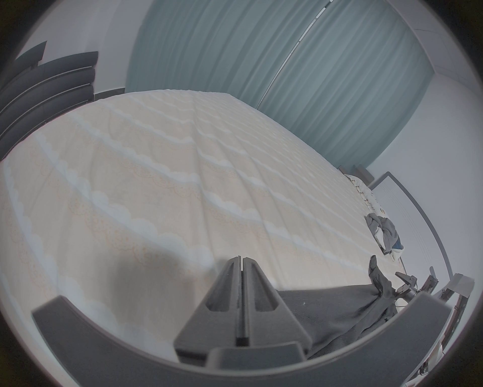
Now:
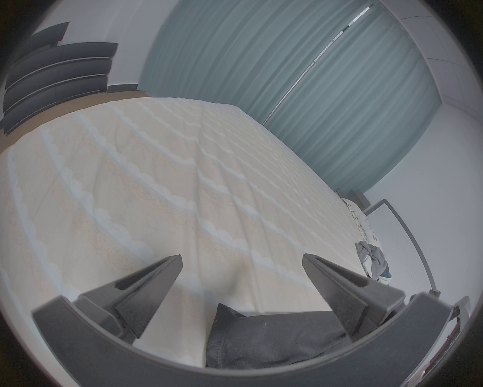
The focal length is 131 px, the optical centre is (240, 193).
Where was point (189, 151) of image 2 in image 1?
[185, 132]
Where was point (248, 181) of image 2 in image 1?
[250, 156]
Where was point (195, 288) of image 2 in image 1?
[207, 263]
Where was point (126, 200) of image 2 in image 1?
[125, 180]
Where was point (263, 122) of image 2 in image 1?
[256, 106]
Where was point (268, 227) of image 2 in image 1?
[277, 198]
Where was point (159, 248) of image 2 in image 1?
[163, 223]
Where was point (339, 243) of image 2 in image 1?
[350, 215]
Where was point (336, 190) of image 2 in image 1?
[339, 167]
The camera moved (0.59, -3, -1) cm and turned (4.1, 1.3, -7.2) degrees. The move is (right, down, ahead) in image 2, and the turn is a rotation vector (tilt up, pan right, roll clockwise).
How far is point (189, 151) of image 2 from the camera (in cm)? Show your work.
In image 1: (185, 132)
Lens distortion: too large to triangulate
Estimated depth ≈ 23.9 cm
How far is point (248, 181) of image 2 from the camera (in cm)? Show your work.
In image 1: (250, 156)
Lens distortion: small
With the camera's turn undone = (250, 156) rotated by (-4.1, -1.3, 7.2) degrees = (251, 167)
Disparity in y = 167 - 181 = -14 px
Pixels from centre = 167 - 193 = -26 px
Depth = (focal length * move down - pixels from centre * move ahead) / disparity = (131 * (-3) - (-26) * (-1)) / (-14) = (-393 - 26) / (-14) = -419 / (-14) = 29.9 cm
